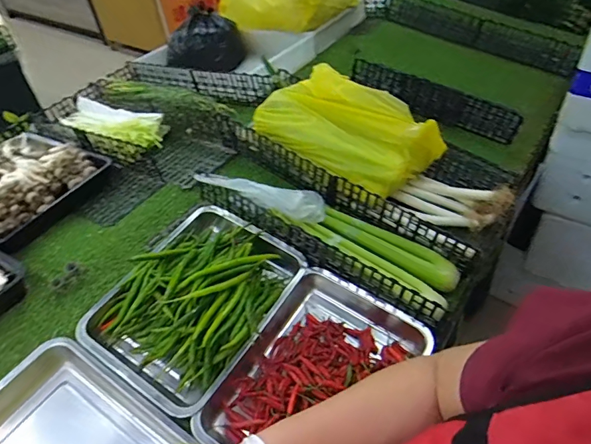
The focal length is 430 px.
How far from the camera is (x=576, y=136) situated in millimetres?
1114

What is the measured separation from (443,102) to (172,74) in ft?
3.002

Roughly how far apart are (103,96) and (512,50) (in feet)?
5.068

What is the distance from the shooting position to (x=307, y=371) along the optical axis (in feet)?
2.538

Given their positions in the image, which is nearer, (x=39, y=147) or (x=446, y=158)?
(x=446, y=158)

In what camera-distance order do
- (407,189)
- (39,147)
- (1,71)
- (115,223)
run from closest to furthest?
(115,223) → (407,189) → (39,147) → (1,71)

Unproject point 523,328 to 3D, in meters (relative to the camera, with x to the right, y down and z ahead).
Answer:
(0.184, 0.086, 0.345)

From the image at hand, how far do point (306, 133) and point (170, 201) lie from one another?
1.226 ft

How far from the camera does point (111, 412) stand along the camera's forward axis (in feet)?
2.457

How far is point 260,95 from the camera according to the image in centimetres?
132.5

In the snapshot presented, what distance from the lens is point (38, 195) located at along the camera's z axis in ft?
3.491

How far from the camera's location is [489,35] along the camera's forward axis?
1.634 metres

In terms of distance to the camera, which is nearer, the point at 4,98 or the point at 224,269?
the point at 224,269

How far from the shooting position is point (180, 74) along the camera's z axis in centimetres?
148.6

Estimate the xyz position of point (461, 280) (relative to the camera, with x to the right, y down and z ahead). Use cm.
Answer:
(37.4, 13.1, 96.1)

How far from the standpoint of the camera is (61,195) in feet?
3.660

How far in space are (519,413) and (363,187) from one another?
0.765 meters

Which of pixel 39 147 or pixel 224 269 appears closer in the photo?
pixel 224 269

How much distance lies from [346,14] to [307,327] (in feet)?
4.444

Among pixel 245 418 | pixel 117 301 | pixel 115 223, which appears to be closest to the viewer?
pixel 245 418

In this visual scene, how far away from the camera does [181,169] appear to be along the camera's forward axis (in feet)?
3.778

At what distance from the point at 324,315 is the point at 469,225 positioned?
1.422 ft

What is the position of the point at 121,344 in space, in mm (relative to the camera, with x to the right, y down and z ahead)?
(-332, 233, 815)
